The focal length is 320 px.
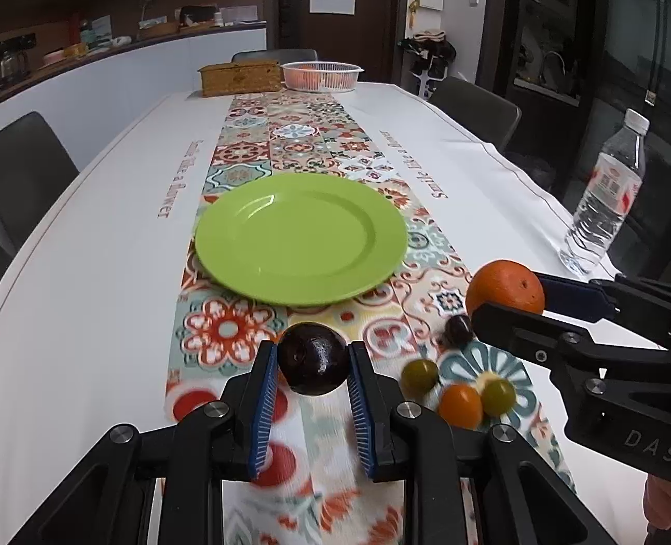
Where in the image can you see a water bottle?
(607,196)

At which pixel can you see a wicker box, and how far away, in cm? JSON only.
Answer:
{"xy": [241, 77], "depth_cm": 82.4}

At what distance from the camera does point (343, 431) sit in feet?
0.645

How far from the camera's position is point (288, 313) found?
0.266 meters

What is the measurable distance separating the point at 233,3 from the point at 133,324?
2.153 m

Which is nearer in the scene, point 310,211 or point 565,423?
point 565,423

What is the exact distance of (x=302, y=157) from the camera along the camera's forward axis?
0.493m

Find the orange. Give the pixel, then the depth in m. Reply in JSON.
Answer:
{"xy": [505, 287], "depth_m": 0.127}

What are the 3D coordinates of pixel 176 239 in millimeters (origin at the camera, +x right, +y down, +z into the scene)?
(-179, -38, 329)

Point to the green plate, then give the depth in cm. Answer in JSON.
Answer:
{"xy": [299, 237], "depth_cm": 33.4}

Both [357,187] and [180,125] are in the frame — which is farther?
[180,125]

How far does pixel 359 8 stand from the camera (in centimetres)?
174.3

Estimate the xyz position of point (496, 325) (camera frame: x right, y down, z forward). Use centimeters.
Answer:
(6.7, 2.2, 11.9)

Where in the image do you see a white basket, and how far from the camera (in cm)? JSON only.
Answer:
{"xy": [322, 74], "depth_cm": 83.7}

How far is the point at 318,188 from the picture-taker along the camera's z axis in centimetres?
39.0

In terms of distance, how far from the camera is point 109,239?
0.324 m

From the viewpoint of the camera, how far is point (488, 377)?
230mm

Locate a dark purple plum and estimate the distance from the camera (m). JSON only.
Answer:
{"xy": [313, 357], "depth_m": 0.110}

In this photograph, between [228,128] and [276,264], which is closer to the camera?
[276,264]

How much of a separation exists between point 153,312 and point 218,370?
91 millimetres

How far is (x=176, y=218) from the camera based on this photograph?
1.178 ft

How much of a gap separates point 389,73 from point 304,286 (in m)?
2.387

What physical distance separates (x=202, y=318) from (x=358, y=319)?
0.134 metres
